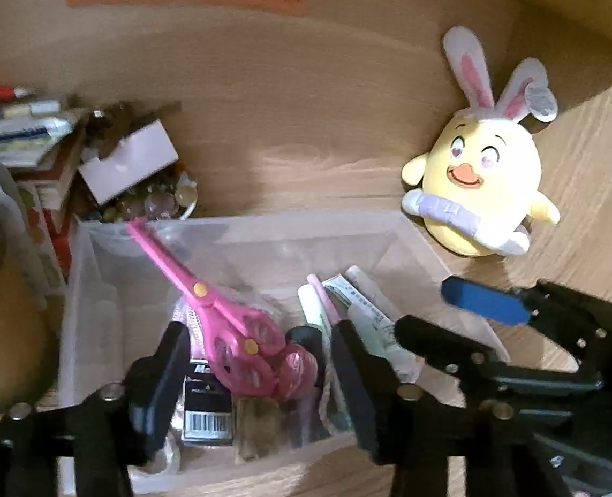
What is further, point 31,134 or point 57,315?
point 57,315

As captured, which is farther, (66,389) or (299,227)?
(299,227)

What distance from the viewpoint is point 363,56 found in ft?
0.998

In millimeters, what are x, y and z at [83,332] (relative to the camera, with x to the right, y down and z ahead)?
(-115, 45, 140)

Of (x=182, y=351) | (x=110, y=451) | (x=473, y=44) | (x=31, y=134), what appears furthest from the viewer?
(x=473, y=44)

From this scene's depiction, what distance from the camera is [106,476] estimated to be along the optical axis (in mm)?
44

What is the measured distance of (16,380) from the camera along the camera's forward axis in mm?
124

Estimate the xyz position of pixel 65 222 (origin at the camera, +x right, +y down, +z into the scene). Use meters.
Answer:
(-0.178, -0.019, 0.197)

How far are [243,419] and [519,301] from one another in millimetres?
166

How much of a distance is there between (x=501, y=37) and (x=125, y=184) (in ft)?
1.646

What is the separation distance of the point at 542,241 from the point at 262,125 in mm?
392

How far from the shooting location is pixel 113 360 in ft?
0.600

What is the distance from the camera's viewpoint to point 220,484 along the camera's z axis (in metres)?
0.157

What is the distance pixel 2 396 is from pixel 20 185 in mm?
134

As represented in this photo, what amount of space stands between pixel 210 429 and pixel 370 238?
8.18 inches

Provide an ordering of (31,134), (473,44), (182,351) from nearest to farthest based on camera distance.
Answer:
(182,351) < (31,134) < (473,44)

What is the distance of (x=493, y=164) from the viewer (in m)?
0.315

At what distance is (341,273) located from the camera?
311 millimetres

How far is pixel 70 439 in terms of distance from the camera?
0.058m

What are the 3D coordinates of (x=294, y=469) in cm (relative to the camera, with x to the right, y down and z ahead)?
(-0.3, 14.1, 17.6)

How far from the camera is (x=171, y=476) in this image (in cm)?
9.7

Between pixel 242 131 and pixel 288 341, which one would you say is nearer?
pixel 288 341

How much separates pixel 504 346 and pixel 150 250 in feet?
1.147
